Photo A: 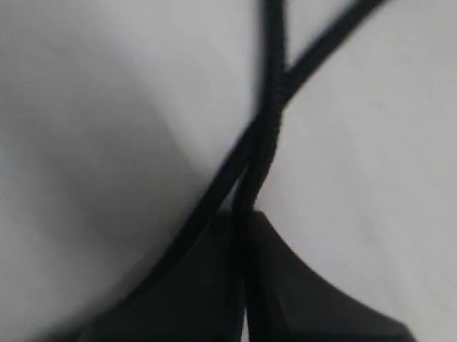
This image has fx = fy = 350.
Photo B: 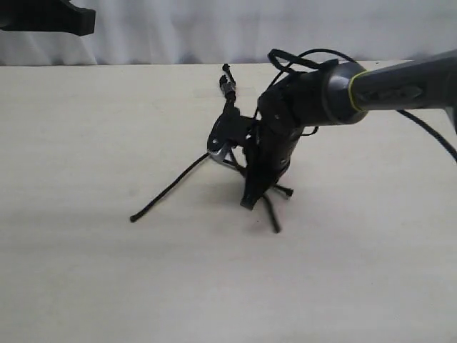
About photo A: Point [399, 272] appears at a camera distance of 15 centimetres.
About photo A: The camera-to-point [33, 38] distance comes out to 10 centimetres.
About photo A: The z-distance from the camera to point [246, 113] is 12 centimetres.
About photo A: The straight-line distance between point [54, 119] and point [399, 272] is 14 centimetres.
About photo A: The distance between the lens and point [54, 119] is 10 centimetres.
